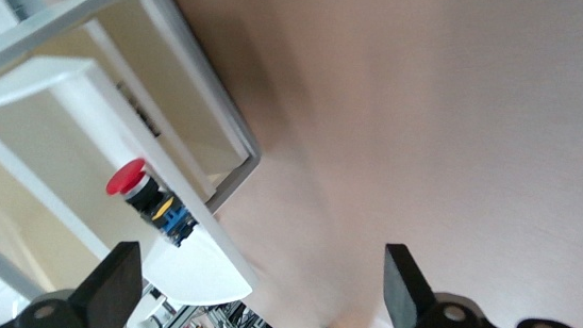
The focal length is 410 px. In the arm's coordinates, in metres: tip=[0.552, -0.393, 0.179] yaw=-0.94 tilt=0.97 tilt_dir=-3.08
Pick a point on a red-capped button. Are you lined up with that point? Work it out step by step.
Red-capped button: at (130, 174)
Going straight down, the gripper lands at: (448, 32)
Error right in the picture ≈ -0.174 m
Error up in the picture ≈ -0.127 m
Picture right, in the arm's axes = (cos(yaw), sin(yaw)) = (cos(-0.94), sin(-0.94)) = (0.590, -0.808)
Picture up, in the arm's axes = (-sin(yaw), cos(yaw)) = (0.808, 0.590)
Move = error right × picture right + error up × picture up = -0.174 × (0.590, -0.808) + (-0.127) × (0.808, 0.590) = (-0.205, 0.066) m
Target = tip + move = (0.552, -0.393) + (-0.205, 0.066) = (0.347, -0.327) m
Length of the move = √((-0.205)² + 0.066²) = 0.215 m
Lined up (within 0.02 m)? 0.215 ≥ 0.02, so no
